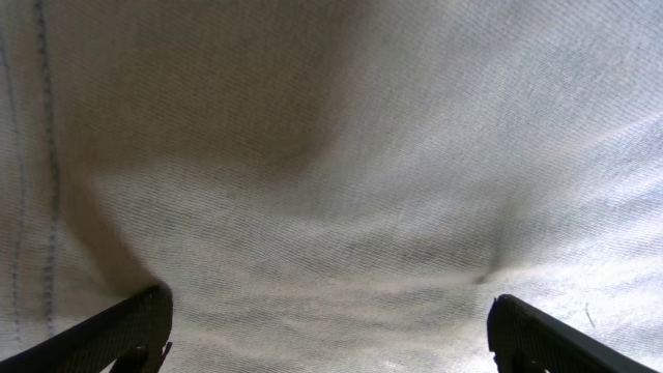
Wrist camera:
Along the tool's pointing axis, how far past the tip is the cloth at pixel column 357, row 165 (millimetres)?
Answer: 6 millimetres
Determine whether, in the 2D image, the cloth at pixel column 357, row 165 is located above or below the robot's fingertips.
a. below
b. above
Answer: b
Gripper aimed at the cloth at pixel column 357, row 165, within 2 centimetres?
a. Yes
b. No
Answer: b
